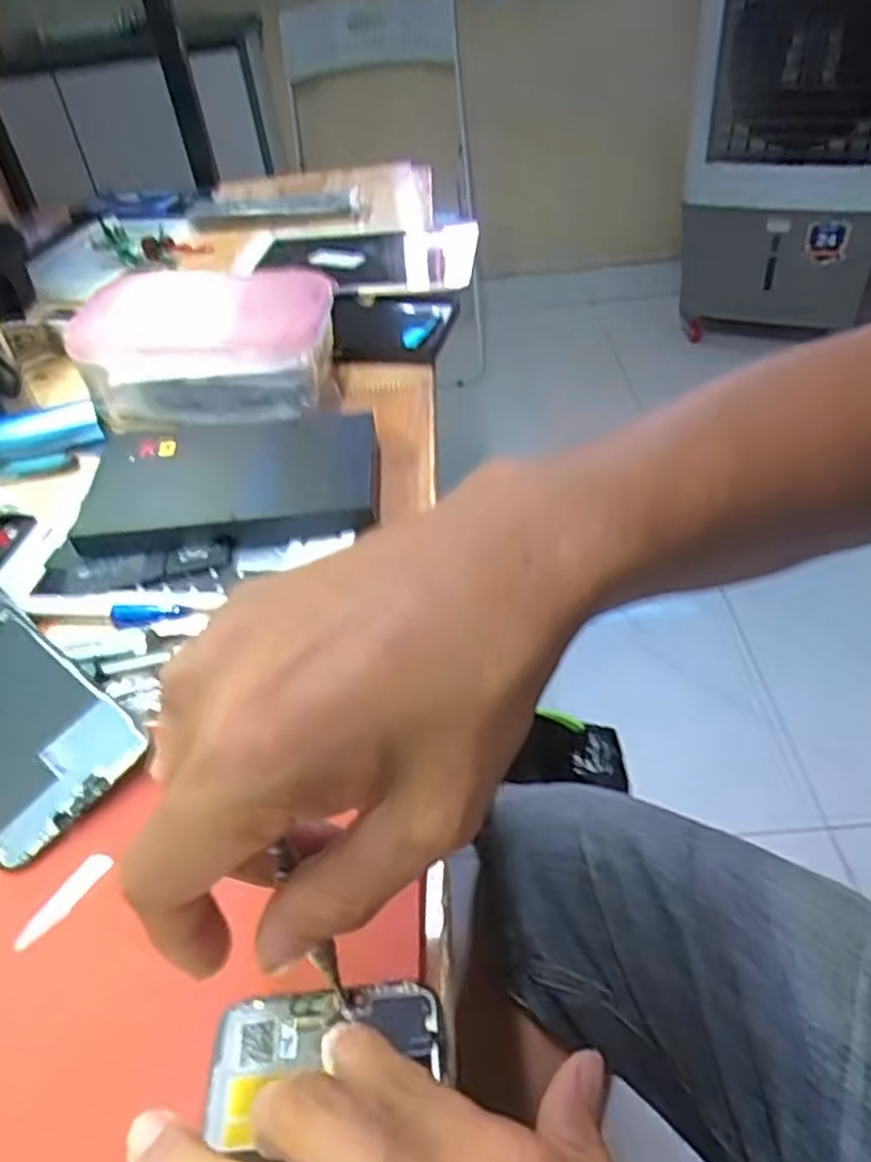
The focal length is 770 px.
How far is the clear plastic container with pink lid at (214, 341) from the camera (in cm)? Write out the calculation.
Edges: (67, 354), (333, 334)
Actual size ≈ 19.3 cm
Size in pixels = √((333 − 67)² + (354 − 334)²) = 267 px
Depth = focal length × actual size / size in pixels = 770 × 19.3 / 267 = 55.7 cm
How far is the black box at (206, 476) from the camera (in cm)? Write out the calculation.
Edges: (83, 504), (381, 474)
Actual size ≈ 18.7 cm
Size in pixels = √((381 − 83)² + (504 − 474)²) = 300 px
Depth = focal length × actual size / size in pixels = 770 × 18.7 / 300 = 48.0 cm
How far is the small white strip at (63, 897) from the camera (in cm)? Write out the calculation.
Edges: (106, 855), (17, 952)
Actual size ≈ 5.0 cm
Size in pixels = √((106 − 17)² + (952 − 855)²) = 132 px
Depth = focal length × actual size / size in pixels = 770 × 5.0 / 132 = 29.2 cm
